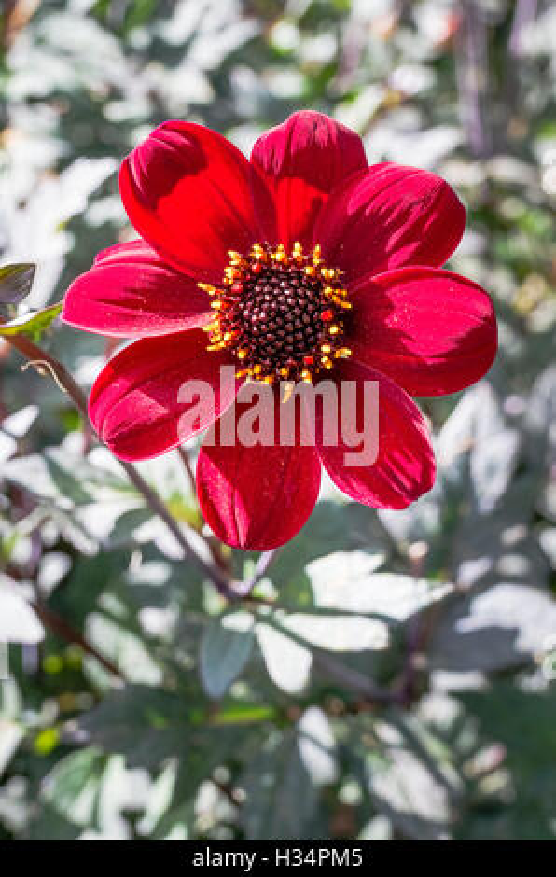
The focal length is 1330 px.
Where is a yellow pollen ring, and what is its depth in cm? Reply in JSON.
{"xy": [254, 327], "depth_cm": 24.5}
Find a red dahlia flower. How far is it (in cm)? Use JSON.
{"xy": [280, 310], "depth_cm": 24.9}
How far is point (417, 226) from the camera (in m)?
0.233
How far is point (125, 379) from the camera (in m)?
0.233
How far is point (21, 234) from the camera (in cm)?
28.4
